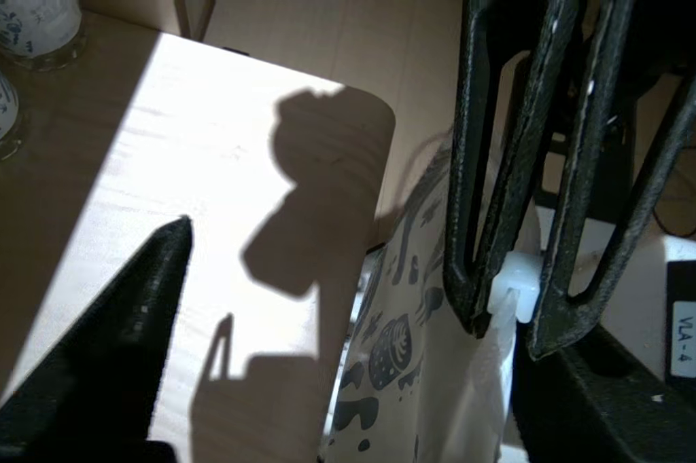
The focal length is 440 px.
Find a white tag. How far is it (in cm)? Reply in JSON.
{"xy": [684, 340], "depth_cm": 22.5}
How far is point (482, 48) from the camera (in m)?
0.07
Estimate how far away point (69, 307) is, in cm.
29.2
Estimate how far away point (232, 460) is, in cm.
28.2
